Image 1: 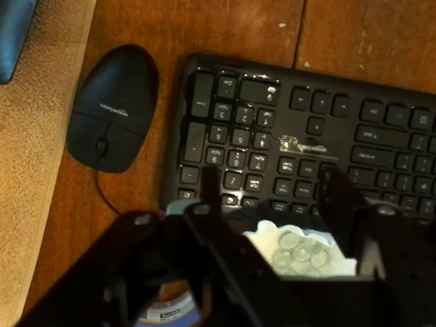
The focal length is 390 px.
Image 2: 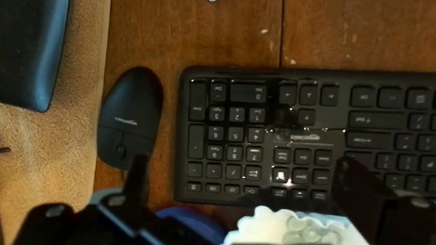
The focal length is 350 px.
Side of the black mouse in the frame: left.
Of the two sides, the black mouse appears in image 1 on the left.
